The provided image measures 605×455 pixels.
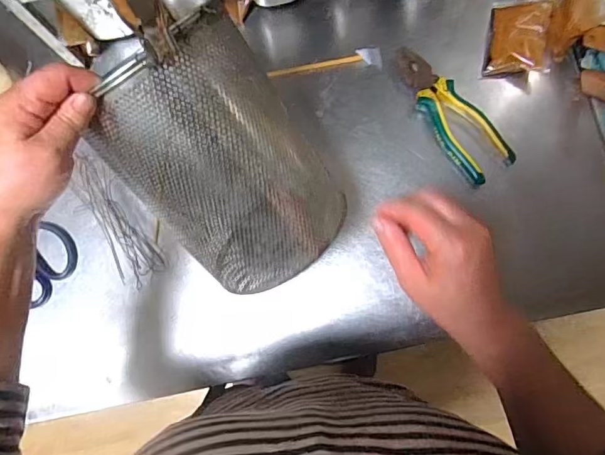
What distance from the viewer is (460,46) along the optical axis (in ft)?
2.182

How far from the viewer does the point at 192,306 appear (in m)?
0.699

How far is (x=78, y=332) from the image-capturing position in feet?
1.874

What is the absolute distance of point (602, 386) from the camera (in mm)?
1547

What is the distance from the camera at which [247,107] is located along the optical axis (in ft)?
1.196

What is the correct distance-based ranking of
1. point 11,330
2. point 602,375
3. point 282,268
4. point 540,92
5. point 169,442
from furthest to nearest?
point 602,375
point 540,92
point 282,268
point 11,330
point 169,442

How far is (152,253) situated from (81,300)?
0.112m

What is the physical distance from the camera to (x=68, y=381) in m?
0.563

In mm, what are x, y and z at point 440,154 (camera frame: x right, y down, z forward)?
(172, -92, 564)

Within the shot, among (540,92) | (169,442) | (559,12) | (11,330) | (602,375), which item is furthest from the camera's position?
(602,375)

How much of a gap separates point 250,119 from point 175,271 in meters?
0.277

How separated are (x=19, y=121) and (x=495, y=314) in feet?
1.124

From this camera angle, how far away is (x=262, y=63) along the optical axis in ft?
2.313

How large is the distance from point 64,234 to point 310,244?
358 millimetres

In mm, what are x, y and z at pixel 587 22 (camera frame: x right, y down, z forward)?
(326, -234, 516)

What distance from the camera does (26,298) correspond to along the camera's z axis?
333 millimetres

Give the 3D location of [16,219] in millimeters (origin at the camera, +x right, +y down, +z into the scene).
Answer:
(-189, -5, 298)

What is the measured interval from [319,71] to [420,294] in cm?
37.3

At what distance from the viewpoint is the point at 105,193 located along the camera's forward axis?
54.7 cm

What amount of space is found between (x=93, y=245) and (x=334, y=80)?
379mm

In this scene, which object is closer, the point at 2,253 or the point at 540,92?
the point at 2,253

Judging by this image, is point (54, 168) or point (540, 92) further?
point (540, 92)

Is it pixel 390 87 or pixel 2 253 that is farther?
pixel 390 87
